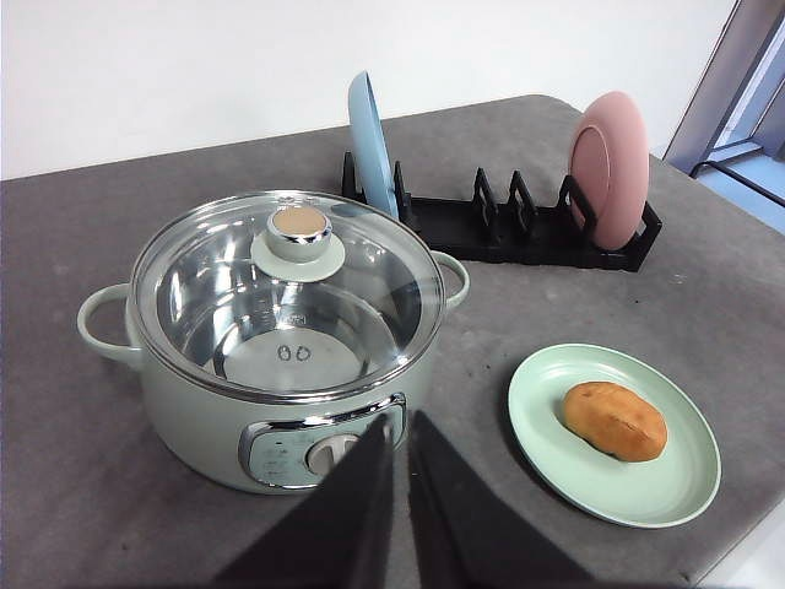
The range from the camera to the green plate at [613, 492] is 50.0 centimetres.
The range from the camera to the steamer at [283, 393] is 36.2 centimetres.
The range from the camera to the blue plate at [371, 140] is 59.3 centimetres.
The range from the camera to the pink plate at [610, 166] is 65.7 centimetres.
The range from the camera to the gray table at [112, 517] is 42.5 centimetres.
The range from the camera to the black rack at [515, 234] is 74.7 centimetres.
